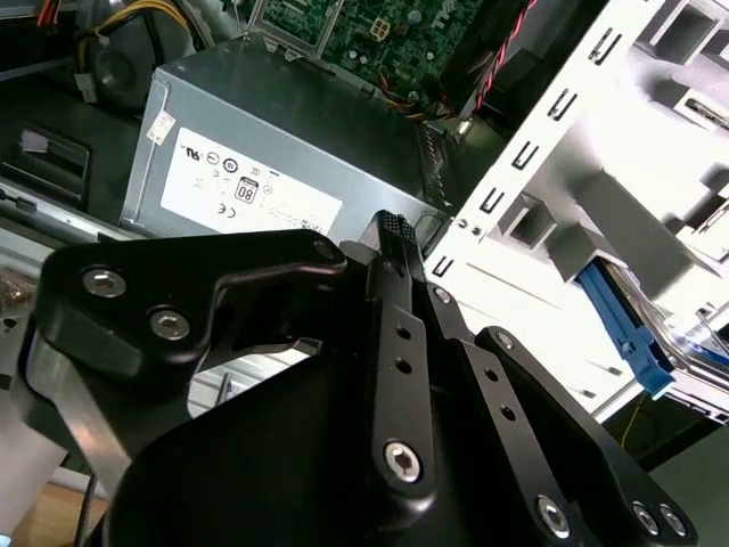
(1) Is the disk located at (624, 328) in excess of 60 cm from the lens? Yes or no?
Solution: No
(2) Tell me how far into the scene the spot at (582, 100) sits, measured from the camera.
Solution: 16.4 cm
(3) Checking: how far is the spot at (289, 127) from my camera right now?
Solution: 19.9 cm
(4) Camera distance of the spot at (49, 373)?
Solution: 7.2 cm
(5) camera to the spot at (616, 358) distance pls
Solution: 46.1 cm
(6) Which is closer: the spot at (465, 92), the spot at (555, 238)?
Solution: The spot at (465, 92)
